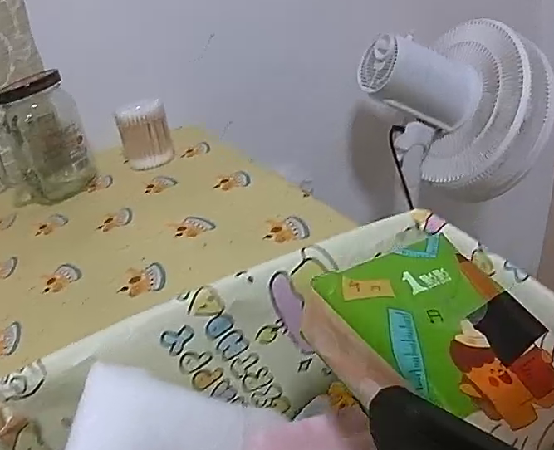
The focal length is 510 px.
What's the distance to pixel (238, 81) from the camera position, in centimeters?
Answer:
The depth is 72.2 cm.
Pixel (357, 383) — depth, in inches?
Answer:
Somewhere near 4.8 in.
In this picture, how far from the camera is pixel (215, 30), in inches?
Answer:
I'd say 26.5 in.
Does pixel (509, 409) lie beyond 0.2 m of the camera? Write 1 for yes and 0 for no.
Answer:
0
